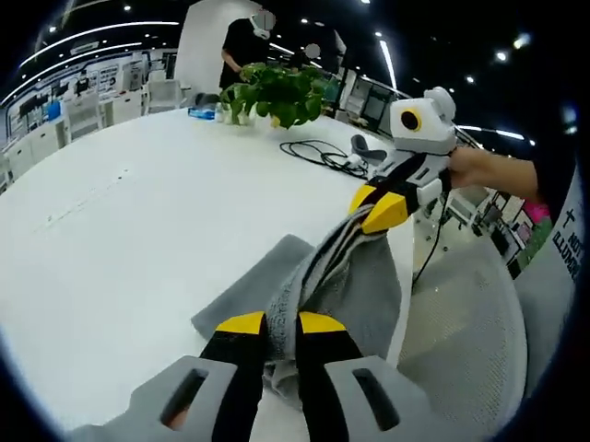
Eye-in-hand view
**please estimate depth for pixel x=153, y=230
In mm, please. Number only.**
236

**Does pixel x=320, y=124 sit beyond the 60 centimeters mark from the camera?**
Yes.

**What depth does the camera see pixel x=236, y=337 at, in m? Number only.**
0.076

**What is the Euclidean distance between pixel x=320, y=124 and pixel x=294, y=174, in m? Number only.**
0.831

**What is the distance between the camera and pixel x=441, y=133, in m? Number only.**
0.142

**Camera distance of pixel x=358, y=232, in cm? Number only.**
16.4

